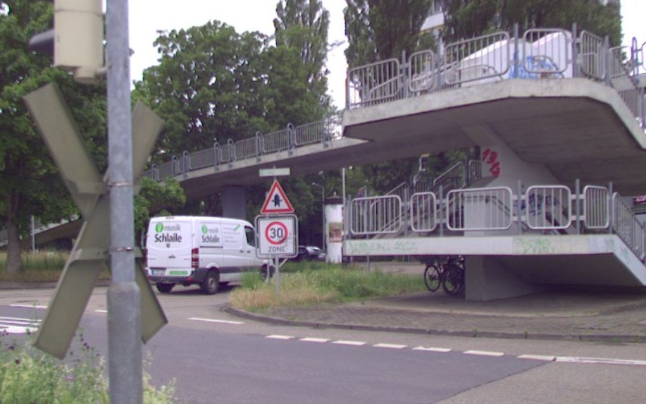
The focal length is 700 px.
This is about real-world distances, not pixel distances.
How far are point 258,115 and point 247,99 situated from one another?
193 inches

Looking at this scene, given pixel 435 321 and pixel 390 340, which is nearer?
pixel 390 340

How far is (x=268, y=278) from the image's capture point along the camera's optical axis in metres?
18.9

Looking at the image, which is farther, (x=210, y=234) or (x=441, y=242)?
(x=210, y=234)

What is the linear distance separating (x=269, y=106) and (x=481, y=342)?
32.6 m

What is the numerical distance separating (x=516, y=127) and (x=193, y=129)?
111 ft

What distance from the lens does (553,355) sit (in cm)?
913

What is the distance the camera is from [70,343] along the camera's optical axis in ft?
36.3

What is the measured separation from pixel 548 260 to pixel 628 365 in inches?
268

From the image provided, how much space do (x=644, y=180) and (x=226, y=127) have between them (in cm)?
2714

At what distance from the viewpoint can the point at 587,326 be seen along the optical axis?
38.5ft

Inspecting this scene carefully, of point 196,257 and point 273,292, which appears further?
point 196,257

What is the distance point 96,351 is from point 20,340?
2.11 m

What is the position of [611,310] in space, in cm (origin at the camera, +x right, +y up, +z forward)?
(566, -209, 1393)

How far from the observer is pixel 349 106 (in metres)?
16.1

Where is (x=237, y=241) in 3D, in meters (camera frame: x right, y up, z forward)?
(-2.80, -1.27, 22.85)

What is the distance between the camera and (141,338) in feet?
38.3

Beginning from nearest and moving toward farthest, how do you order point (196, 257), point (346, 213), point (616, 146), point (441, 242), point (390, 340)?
point (390, 340), point (441, 242), point (616, 146), point (346, 213), point (196, 257)

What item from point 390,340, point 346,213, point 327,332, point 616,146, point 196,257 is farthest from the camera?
point 196,257

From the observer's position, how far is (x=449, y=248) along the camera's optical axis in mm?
13955

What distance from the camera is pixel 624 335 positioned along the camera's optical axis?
10351 millimetres

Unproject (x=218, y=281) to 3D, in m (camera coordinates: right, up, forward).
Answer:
(-3.25, -2.43, 21.72)

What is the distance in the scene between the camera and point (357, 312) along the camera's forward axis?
14.9 meters
